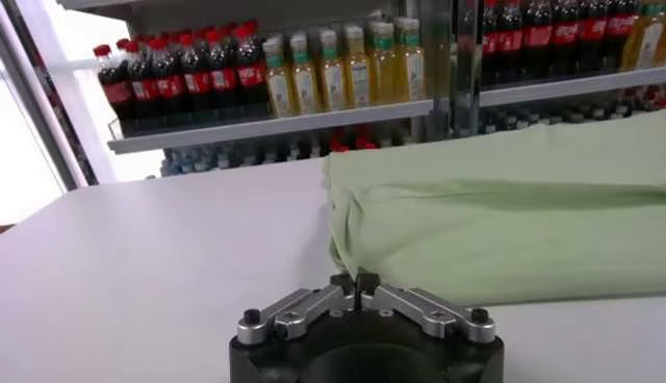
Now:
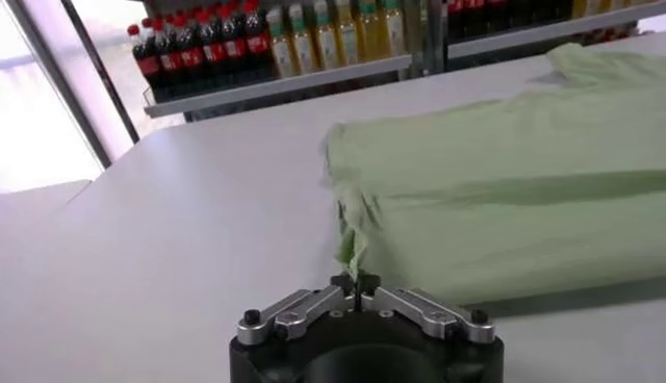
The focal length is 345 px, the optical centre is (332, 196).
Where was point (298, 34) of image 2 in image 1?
[299, 68]
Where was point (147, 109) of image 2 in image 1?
[111, 144]
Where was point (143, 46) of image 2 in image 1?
[112, 69]
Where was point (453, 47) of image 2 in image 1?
[483, 94]
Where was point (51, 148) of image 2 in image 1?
[13, 174]
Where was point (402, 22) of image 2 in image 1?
[423, 62]
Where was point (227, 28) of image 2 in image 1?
[215, 55]
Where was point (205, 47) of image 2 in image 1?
[187, 75]
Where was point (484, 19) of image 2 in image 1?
[519, 65]
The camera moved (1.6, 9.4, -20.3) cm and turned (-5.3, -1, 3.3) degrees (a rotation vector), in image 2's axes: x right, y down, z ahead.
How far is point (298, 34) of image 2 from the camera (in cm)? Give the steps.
Same point in image 1: (299, 68)
Lens distortion: small
With the camera's turn undone = (299, 68) rotated by (5.3, 1, -3.3) degrees = (295, 33)
Parallax in x = 295 - 298 = -3 px, too small to triangulate
Depth ≈ 106.1 cm
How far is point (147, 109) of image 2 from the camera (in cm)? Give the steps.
Same point in image 1: (111, 144)
Lens distortion: small
With the camera's turn undone = (111, 144) rotated by (5.3, 1, -3.3) degrees = (112, 124)
Parallax in x = 112 - 147 = -35 px
Pixels from centre = 112 - 332 = -220 px
Depth = (focal length * move right - pixels from centre * move ahead) / parallax = (345 * 1.6 - (-220) * (-20.3)) / (-35) = (552 - 4466) / (-35) = -3914 / (-35) = 111.8 cm
